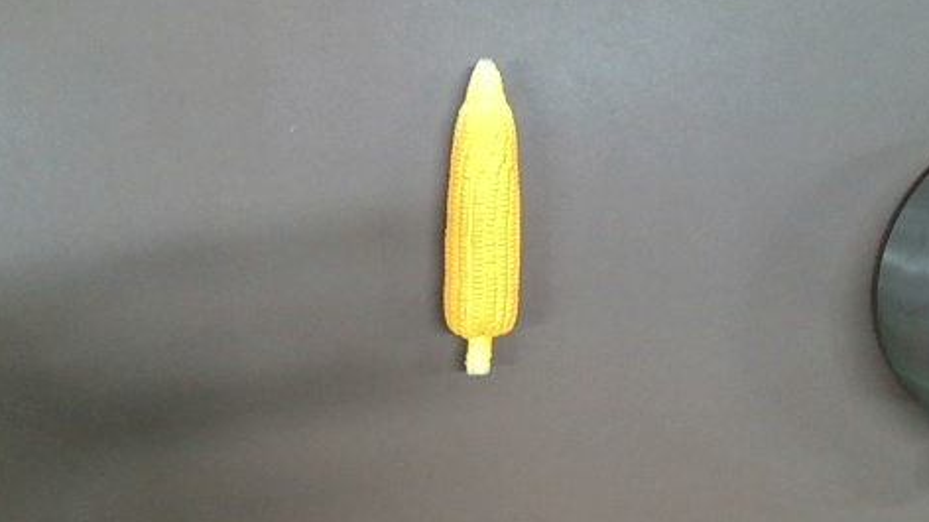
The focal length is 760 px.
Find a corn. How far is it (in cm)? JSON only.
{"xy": [481, 211], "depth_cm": 49.1}
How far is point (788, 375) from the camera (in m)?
0.561
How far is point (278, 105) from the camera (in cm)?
51.0
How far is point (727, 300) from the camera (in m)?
0.547
